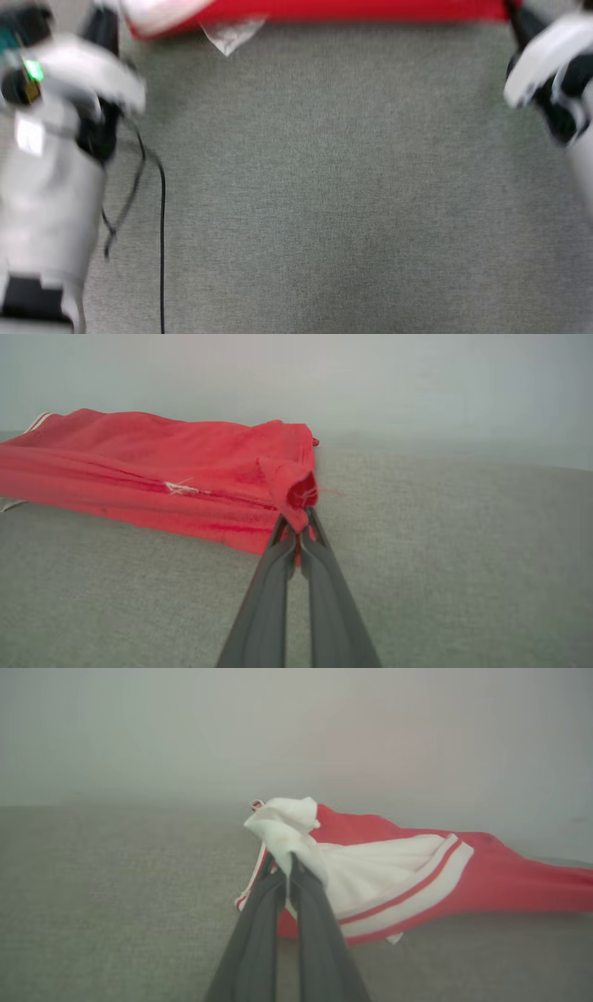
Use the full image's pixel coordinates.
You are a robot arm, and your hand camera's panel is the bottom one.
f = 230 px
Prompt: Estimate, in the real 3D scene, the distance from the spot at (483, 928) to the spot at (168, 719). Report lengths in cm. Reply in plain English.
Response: The real-world distance between the spot at (483, 928) and the spot at (168, 719) is approximately 45.6 cm.

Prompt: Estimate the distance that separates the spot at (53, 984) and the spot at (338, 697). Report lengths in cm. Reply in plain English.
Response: Between the spot at (53, 984) and the spot at (338, 697), the distance is 37.8 cm.

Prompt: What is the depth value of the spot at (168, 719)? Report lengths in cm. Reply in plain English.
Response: The spot at (168, 719) has a depth from the camera of 32.1 cm.

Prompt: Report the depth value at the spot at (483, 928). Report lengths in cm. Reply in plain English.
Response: In this image, the depth of the spot at (483, 928) is roughly 21.4 cm.

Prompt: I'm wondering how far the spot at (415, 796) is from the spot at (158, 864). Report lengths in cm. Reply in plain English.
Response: distance from the spot at (158, 864) to the spot at (415, 796) is roughly 39.7 cm

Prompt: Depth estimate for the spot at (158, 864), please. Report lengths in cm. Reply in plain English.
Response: The photo places the spot at (158, 864) at a depth of 21.1 cm.

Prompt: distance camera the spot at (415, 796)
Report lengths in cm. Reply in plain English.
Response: The z-distance from the camera to the spot at (415, 796) is 39.8 cm.

